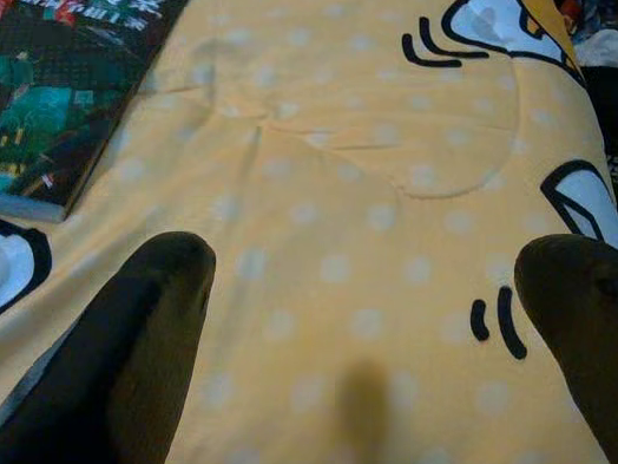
Camera-to-spot at column 441, row 123 range?
Answer:
214 mm
What is the depth separation between the spot at column 267, row 324 and the spot at column 169, row 70, the farther of the two?
Answer:
60 mm
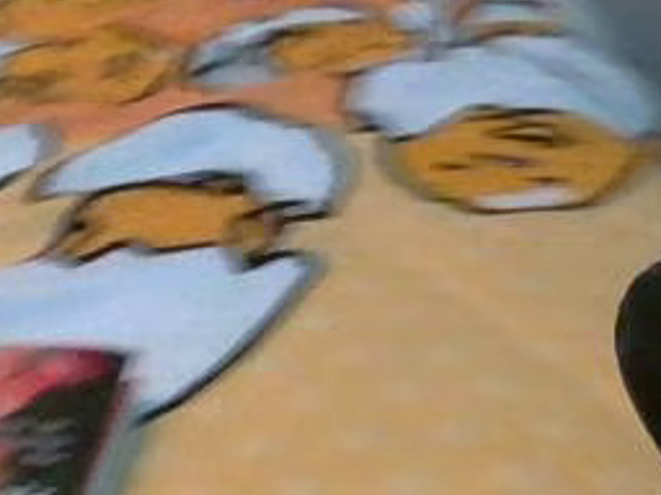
Camera-to-spot at column 300, row 442 range?
Answer:
328 mm
What is the depth separation between the spot at column 401, row 357 and the spot at column 367, row 243, the farther of the two?
Answer:
72 mm
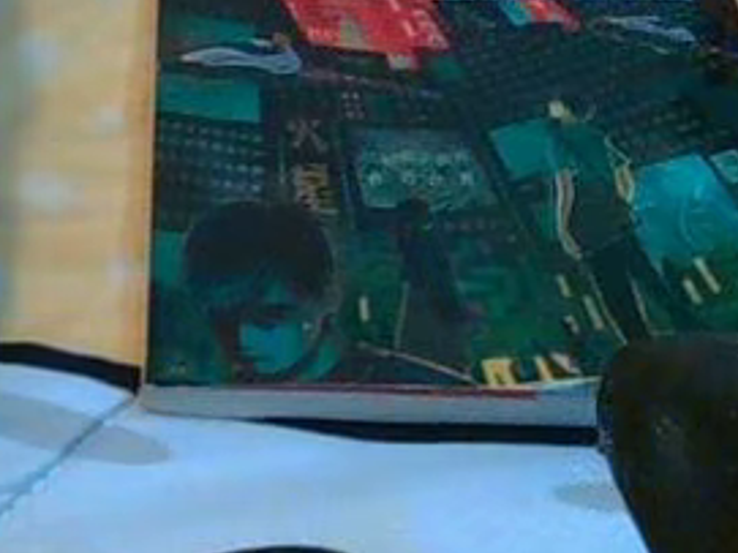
Camera-to-spot at column 118, row 208 range?
Answer:
228 mm
What is the depth separation between the spot at column 66, row 246 and the spot at column 333, row 4, the farther of the two?
Answer:
51 mm
